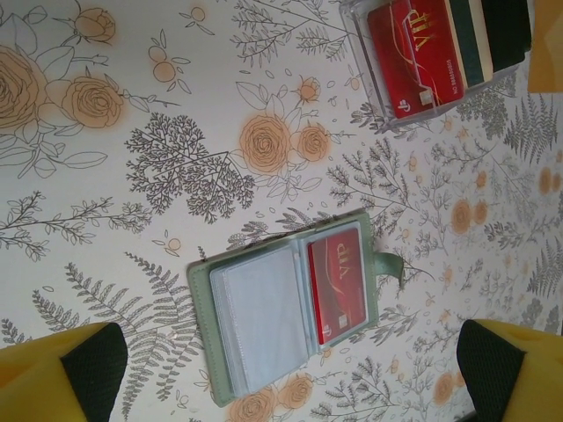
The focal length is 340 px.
[request] How much distance separates the camera from the point at (x=130, y=181)? (Unit: centimeters) Return JSON.
[reply] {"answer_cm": 19}
[request] Of the point at (x=532, y=386) and the point at (x=174, y=48), which has the smaller depth? Return JSON.
[reply] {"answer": "point at (x=532, y=386)"}
[request] Need depth of the point at (x=133, y=107) from the camera. (Unit: centimeters) Return JSON.
[reply] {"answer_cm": 19}
[request] What distance separates the point at (x=312, y=301) from the camera? (Unit: centimeters) Return JSON.
[reply] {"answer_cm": 27}
[request] How far from the camera would you say the point at (x=489, y=68) is? (Unit: centimeters) Return JSON.
[reply] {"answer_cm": 28}
[request] Give the depth of the point at (x=466, y=170) relative to the camera. (Unit: centimeters) Return JSON.
[reply] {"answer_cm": 38}
